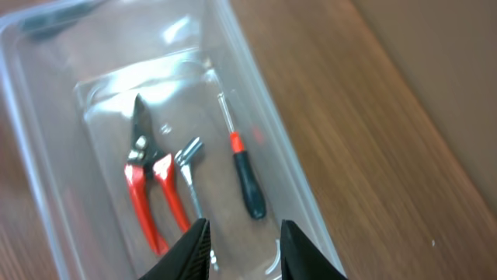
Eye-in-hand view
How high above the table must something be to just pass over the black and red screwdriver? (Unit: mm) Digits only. 21
